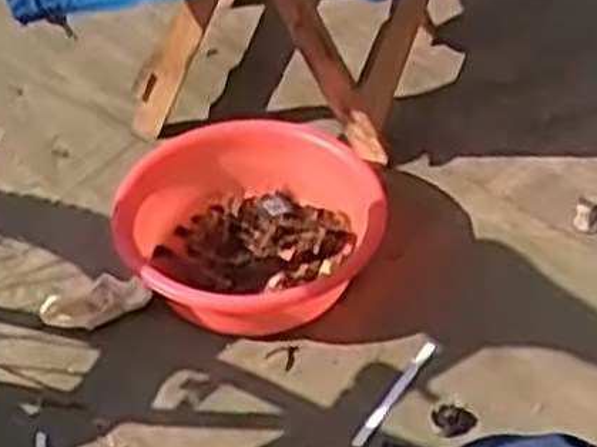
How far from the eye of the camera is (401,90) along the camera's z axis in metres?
1.28

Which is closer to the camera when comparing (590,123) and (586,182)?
(586,182)

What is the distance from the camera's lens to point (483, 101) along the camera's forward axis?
1300 millimetres

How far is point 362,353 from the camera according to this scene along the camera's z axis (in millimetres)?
1008

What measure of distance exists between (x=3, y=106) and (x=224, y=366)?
0.48 m

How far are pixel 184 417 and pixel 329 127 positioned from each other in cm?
37.4

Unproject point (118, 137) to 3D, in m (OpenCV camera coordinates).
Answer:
(-0.212, -0.102, 1.233)

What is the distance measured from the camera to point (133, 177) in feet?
3.57

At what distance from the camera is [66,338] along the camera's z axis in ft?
3.33

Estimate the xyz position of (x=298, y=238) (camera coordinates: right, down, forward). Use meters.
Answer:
(0.000, 0.015, 1.071)

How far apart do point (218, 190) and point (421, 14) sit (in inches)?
16.10

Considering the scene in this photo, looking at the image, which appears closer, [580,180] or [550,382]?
[550,382]

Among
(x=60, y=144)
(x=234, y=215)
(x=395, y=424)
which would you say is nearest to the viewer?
(x=395, y=424)

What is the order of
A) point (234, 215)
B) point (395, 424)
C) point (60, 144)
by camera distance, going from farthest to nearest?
point (60, 144) → point (234, 215) → point (395, 424)

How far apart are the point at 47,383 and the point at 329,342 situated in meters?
0.27

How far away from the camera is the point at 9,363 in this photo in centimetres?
99.5

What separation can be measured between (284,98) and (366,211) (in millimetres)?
228

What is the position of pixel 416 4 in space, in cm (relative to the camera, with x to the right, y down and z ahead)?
(14.4, -26.8, 129.2)

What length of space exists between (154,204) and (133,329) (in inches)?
6.04

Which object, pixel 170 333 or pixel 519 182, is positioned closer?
pixel 170 333

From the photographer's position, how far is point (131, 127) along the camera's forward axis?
1.24 metres

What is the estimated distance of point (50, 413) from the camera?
96.1 centimetres

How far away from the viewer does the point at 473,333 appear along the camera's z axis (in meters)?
1.02
